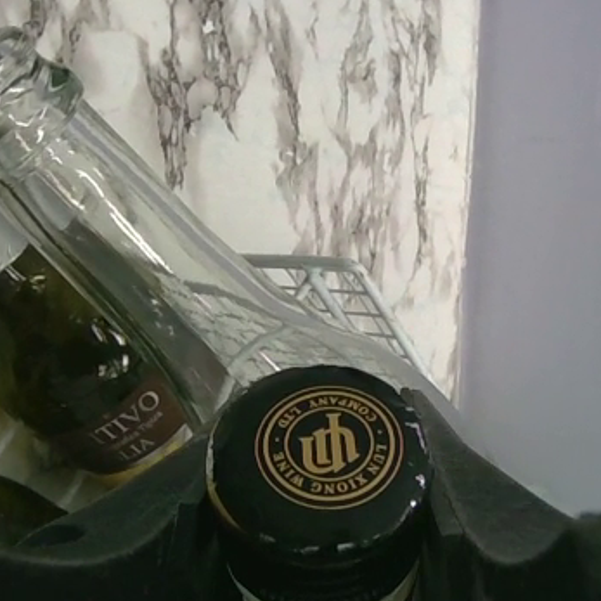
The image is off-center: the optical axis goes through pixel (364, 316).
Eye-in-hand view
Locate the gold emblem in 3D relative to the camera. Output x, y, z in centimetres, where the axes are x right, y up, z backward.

(-0.5, -1.6, -9.0)

